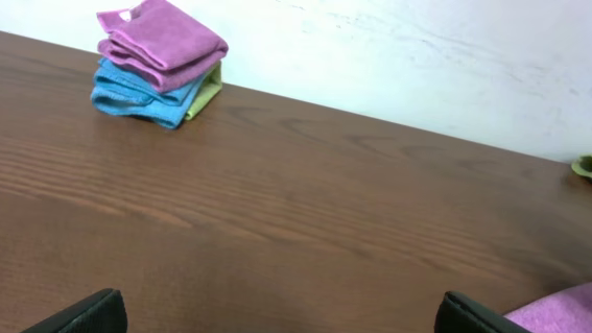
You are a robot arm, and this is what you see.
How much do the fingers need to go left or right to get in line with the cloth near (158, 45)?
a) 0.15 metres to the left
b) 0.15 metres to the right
a
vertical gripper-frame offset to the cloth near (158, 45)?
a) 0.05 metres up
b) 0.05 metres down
a
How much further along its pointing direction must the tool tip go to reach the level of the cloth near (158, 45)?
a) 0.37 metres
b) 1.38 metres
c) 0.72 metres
a
